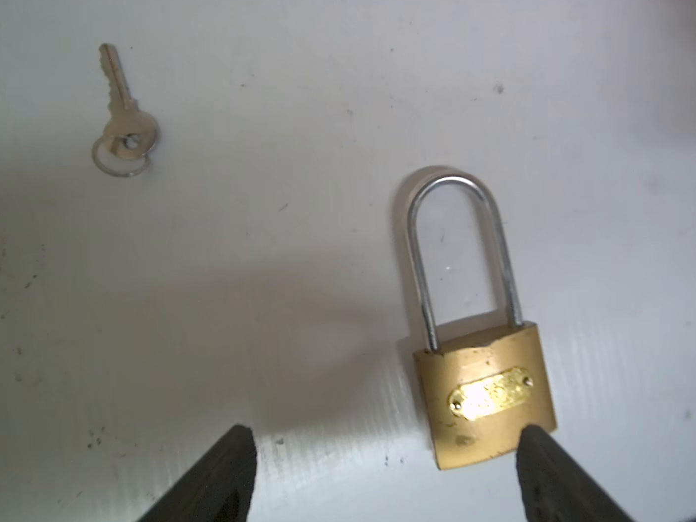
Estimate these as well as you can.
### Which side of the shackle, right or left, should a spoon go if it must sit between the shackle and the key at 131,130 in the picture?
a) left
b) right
a) left

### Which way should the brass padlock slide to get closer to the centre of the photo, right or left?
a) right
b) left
b) left

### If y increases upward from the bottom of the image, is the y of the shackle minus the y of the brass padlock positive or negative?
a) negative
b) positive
b) positive

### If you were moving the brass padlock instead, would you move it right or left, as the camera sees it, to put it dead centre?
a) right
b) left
b) left

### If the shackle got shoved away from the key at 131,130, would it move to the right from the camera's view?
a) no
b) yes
b) yes

